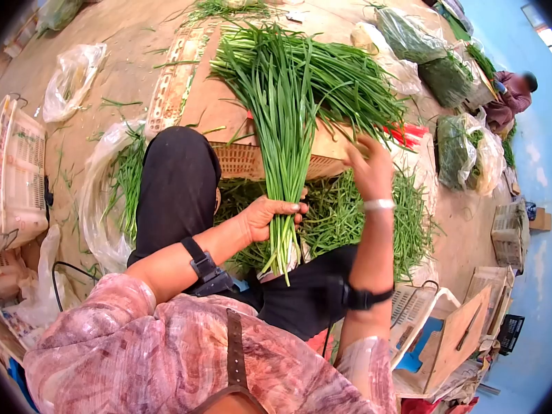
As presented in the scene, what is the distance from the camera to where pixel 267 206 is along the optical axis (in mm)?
351

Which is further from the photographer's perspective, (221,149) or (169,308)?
(221,149)

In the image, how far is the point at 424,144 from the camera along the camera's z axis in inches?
39.32

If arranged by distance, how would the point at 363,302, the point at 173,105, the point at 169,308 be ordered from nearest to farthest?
the point at 169,308
the point at 363,302
the point at 173,105

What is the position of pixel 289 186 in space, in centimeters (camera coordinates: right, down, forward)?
(2.5, -3.8, 38.3)

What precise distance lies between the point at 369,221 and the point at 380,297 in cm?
12.3

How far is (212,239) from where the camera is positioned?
0.329 metres

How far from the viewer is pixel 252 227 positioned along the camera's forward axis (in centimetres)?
35.6

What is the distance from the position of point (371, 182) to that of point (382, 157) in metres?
0.044

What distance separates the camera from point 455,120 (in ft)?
2.779

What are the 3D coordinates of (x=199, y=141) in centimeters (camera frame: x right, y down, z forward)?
(-13.1, -11.3, 33.3)

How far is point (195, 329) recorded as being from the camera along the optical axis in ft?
0.608

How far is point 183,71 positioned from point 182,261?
0.446m

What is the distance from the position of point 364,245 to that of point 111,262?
0.772m

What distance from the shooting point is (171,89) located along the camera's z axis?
1.329ft

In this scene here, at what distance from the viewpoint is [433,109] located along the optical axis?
1084mm

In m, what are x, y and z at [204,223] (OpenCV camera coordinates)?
(-0.131, 0.030, 0.374)

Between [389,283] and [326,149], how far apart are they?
11.92 inches

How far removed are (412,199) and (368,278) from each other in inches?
33.90

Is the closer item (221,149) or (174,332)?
(174,332)

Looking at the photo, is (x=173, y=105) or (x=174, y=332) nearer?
(x=174, y=332)

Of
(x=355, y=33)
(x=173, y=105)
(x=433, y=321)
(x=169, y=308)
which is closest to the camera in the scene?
(x=169, y=308)

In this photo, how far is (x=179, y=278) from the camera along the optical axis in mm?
297
